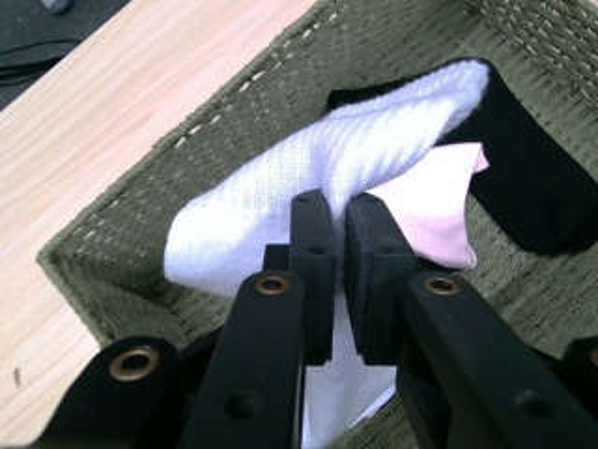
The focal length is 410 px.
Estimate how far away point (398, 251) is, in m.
0.085
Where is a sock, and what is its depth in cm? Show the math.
Position in the image: (541, 197)
Endpoints: (480, 202), (551, 138)
Span in pixels = sqrt((551 - 480)**2 + (202 - 138)**2) = 96 px
Physical span ~ 7.9 cm
Depth = focal length * physical span / span in pixels = 410 * 7.9 / 96 = 33.7 cm
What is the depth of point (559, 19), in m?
0.302
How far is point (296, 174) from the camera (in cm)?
13.4
